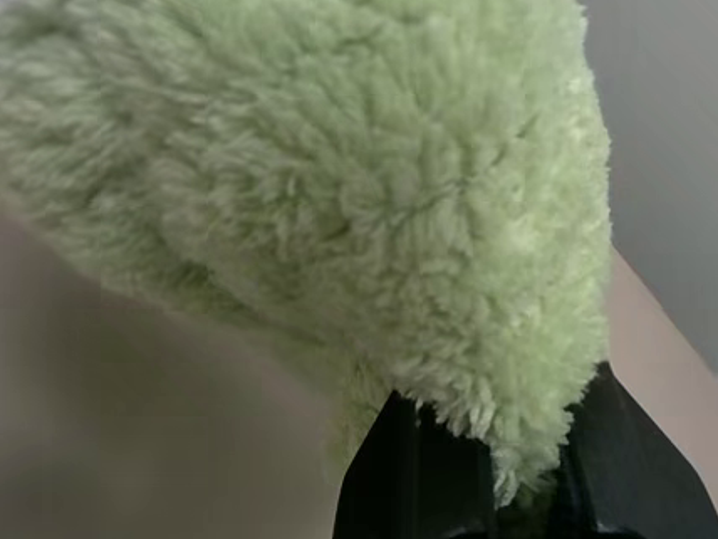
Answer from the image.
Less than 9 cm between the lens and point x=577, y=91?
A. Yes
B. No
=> A. Yes
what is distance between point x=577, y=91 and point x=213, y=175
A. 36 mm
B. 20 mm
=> A. 36 mm
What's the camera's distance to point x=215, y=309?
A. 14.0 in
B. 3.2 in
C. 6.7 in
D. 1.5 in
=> B. 3.2 in
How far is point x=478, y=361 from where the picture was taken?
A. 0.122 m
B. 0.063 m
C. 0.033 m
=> B. 0.063 m
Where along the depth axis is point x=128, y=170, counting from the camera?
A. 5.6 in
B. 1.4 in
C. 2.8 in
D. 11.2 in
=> C. 2.8 in
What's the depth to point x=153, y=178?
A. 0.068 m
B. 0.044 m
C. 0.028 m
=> A. 0.068 m
